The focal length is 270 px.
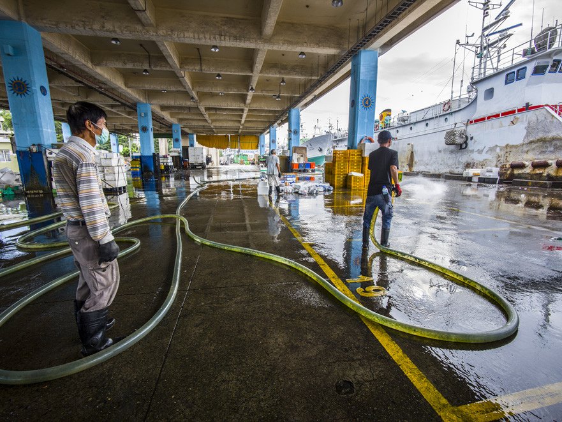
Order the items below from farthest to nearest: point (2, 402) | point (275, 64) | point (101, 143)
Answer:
1. point (275, 64)
2. point (101, 143)
3. point (2, 402)

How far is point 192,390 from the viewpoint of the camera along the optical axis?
1.83 m

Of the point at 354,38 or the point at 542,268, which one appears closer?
the point at 542,268

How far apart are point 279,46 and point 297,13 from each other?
53.3 inches

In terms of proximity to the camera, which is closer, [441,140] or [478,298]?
[478,298]

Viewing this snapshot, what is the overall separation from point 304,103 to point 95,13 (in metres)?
15.9

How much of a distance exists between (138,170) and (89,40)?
487 inches

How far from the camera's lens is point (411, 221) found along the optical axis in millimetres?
6586

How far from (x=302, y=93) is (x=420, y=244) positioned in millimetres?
16945

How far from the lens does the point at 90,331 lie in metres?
2.18

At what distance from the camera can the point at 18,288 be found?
11.0ft

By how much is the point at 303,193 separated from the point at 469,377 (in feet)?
31.4

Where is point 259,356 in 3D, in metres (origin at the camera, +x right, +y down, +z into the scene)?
(-0.16, 1.14, 2.11)

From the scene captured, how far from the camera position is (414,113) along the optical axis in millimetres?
27846

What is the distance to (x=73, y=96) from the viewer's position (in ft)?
65.9

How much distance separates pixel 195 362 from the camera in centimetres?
208

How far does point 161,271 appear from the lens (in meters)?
3.79

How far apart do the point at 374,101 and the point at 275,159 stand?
6302 mm

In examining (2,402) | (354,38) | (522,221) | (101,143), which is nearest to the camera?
(2,402)

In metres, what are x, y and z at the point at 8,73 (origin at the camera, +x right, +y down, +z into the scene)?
(-9.67, -4.90, 9.79)

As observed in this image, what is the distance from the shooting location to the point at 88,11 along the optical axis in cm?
959

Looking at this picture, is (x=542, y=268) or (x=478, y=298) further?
(x=542, y=268)

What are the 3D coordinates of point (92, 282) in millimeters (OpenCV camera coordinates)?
(-1503, 572, 2184)
